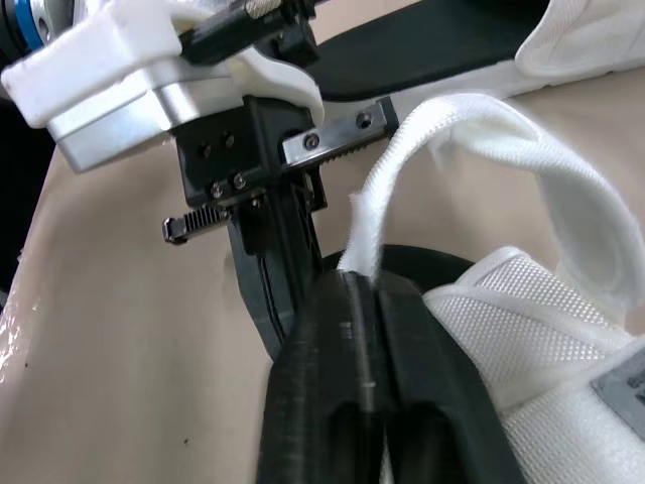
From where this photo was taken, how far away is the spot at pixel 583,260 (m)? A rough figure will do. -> 0.11m
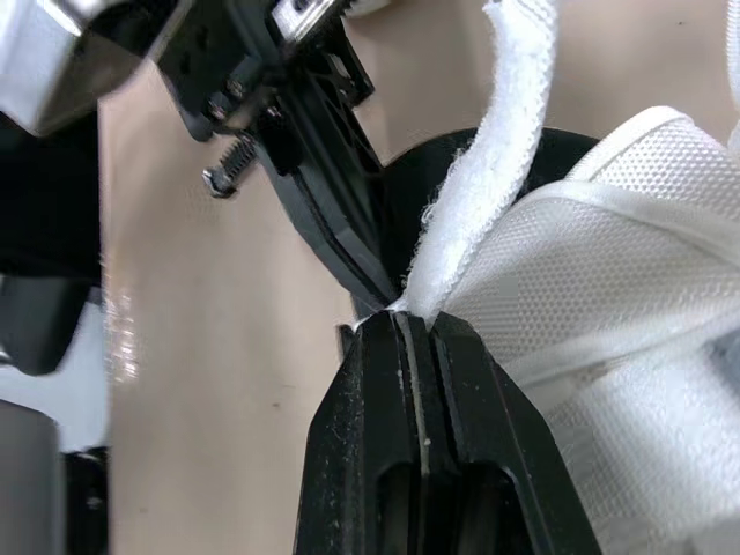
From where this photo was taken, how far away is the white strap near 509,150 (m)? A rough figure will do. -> 0.08m
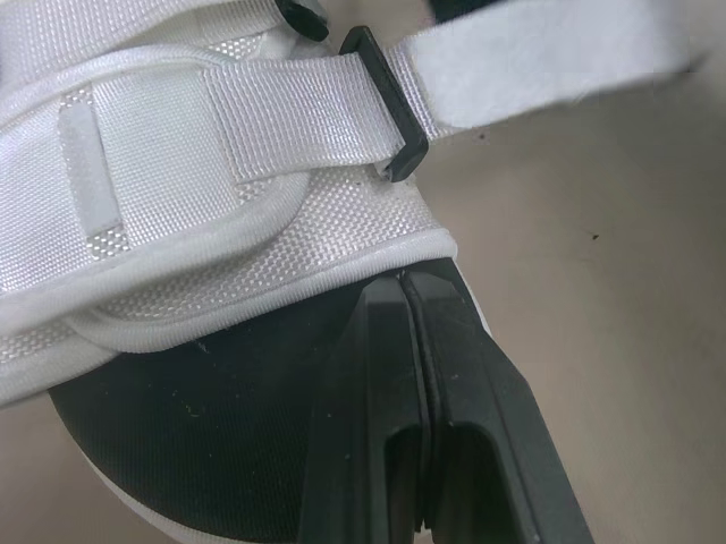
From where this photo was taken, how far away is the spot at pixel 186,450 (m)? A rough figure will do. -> 0.09m
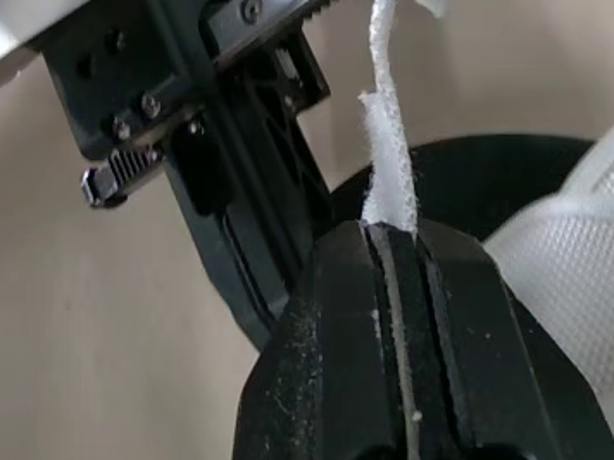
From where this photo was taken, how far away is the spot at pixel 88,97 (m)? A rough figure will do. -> 0.14m
